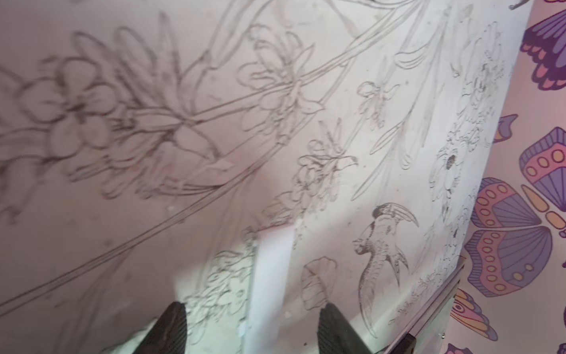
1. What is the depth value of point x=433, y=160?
26.5 cm
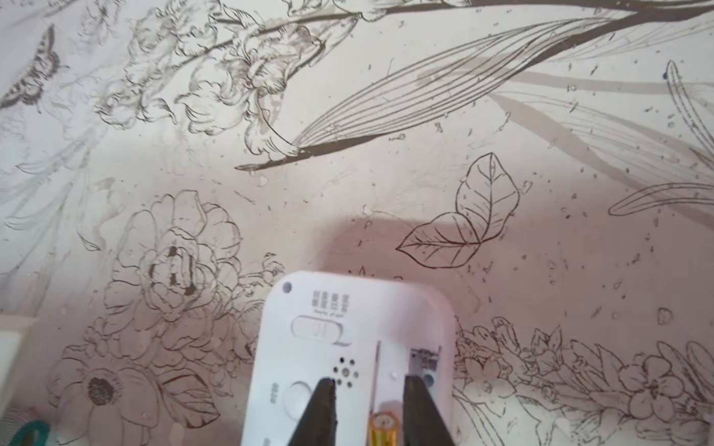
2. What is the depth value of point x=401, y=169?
18.7 cm
